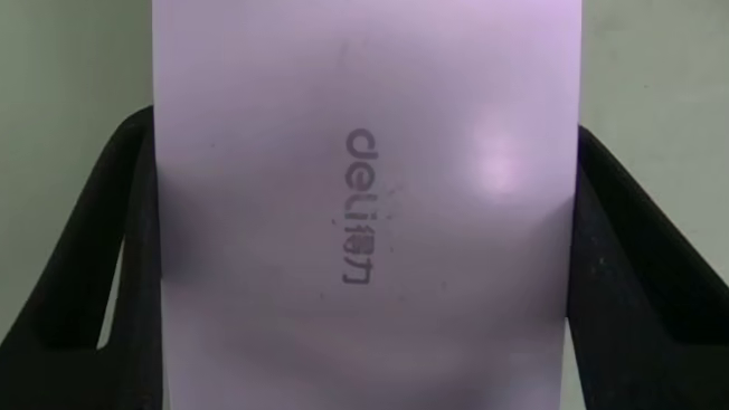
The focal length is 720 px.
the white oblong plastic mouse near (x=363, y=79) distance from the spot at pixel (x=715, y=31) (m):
0.07
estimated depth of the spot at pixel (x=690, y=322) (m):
0.10
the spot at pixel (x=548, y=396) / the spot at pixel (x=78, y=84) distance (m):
0.11
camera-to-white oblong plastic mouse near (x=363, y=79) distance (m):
0.11
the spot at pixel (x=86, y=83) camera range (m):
0.14
